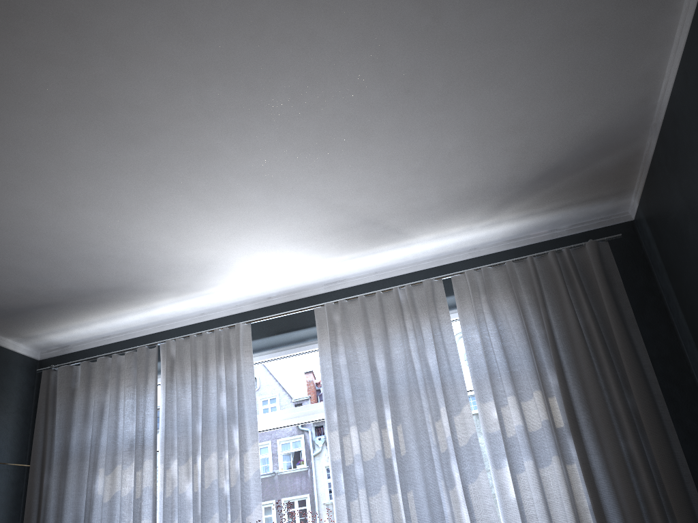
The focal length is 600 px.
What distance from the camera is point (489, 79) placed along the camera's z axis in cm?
255

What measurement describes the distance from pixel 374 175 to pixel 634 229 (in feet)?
5.78

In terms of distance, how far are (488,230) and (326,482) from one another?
1875 millimetres

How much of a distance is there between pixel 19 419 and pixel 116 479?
3.21 ft

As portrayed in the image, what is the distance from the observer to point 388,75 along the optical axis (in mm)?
2458

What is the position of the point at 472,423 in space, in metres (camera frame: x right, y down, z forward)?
(0.68, 0.84, 3.34)

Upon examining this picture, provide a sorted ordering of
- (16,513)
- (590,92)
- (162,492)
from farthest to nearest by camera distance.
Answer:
1. (16,513)
2. (162,492)
3. (590,92)

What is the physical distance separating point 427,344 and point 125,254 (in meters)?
1.83

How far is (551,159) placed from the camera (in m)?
3.13

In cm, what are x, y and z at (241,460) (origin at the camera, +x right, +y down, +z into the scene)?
(-63, 112, 357)

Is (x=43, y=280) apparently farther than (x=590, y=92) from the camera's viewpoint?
Yes

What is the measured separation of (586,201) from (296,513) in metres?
2.60

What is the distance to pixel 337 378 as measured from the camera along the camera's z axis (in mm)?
3611

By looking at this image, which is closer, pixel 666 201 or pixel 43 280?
pixel 666 201

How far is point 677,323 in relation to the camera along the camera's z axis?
11.1ft

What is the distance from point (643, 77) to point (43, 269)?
3.27 m

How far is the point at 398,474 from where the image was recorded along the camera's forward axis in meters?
3.29

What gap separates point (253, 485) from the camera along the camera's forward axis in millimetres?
3528

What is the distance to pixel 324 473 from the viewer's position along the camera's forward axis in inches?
151

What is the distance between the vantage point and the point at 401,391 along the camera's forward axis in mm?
3522

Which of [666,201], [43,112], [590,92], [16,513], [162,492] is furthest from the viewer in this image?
[16,513]

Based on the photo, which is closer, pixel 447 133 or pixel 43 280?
pixel 447 133

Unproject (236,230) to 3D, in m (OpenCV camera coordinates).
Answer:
(-0.62, -0.23, 3.37)
